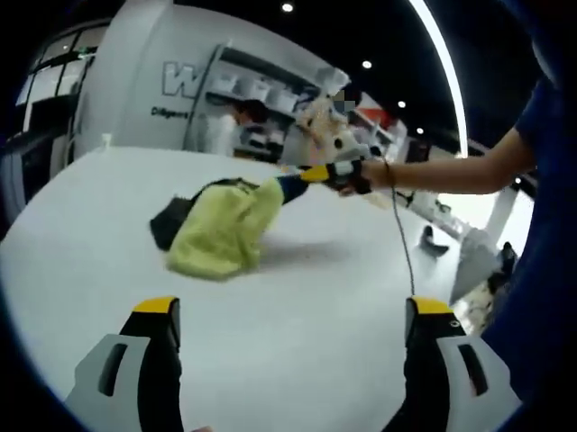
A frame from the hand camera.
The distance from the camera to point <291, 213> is 22.4 in.
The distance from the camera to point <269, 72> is 81.4 in.
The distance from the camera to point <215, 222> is 10.8 in.
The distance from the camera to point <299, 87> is 98.9 in.
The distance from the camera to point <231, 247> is 11.3 in.
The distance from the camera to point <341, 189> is 15.5 in.
